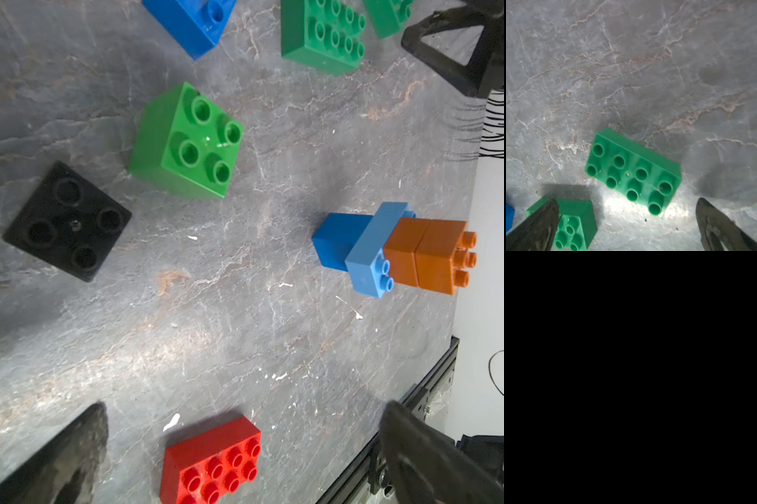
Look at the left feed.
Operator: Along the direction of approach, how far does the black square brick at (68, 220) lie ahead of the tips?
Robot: approx. 35 mm
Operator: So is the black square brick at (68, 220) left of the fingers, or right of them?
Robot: left
